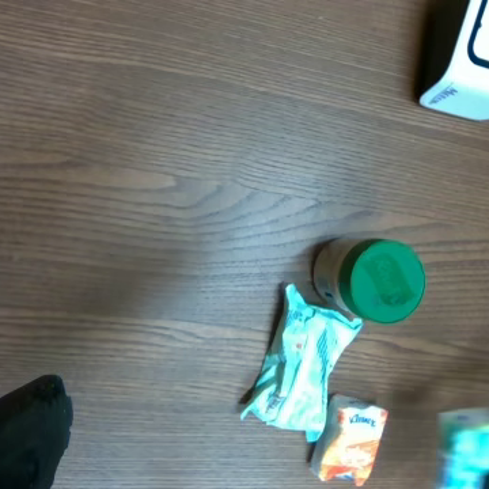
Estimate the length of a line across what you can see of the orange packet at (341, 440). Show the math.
Actual size ≈ 5.3 cm
Edge pixels: (322, 434), (377, 452)
Size in the image = √((377 − 322)² + (452 − 434)²) = 58 px
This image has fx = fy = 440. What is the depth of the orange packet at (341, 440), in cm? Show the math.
Distance = focal length × actual size ÷ size in the image = 440 × 5.3 ÷ 58 = 40.2 cm
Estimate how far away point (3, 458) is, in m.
0.074
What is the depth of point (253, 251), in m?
0.396
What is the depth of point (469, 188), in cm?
45.7
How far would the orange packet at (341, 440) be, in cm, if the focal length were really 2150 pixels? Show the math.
Distance = focal length × actual size ÷ size in the image = 2150 × 5.3 ÷ 58 = 196.5 cm
